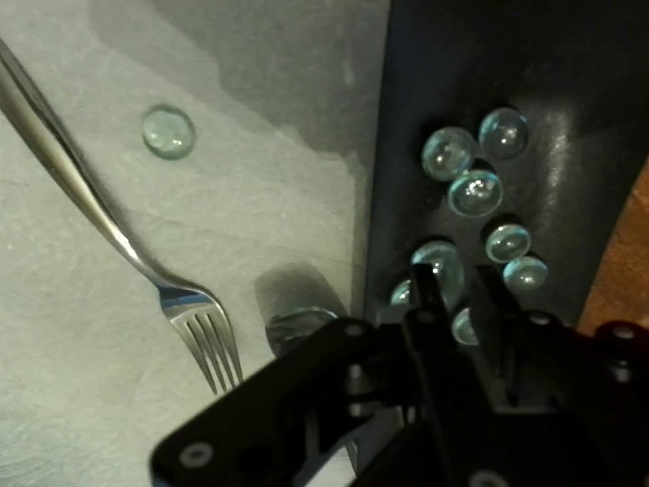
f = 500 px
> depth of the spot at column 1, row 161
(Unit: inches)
Approximately 7.7 inches.
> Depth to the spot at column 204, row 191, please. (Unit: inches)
Approximately 8.1 inches.
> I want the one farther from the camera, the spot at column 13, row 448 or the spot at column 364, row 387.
The spot at column 13, row 448.
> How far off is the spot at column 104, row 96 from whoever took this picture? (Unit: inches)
Approximately 7.3 inches.
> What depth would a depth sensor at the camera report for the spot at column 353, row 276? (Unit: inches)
Approximately 9.0 inches.
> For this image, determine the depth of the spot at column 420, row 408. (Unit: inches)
Approximately 3.7 inches.
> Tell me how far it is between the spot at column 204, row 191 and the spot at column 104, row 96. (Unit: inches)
Approximately 1.9 inches.
